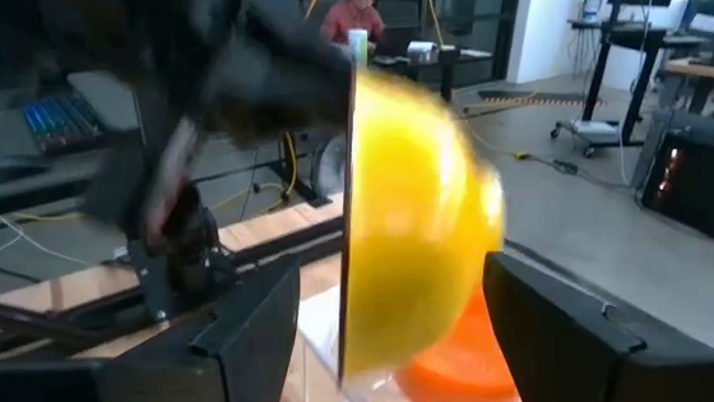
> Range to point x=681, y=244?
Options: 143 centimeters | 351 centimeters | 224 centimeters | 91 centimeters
224 centimeters
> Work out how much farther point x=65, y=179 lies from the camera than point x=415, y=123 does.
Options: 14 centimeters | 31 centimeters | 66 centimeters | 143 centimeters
66 centimeters
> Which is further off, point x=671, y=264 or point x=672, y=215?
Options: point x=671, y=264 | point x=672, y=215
point x=672, y=215
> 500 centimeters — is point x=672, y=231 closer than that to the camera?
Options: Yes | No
Yes
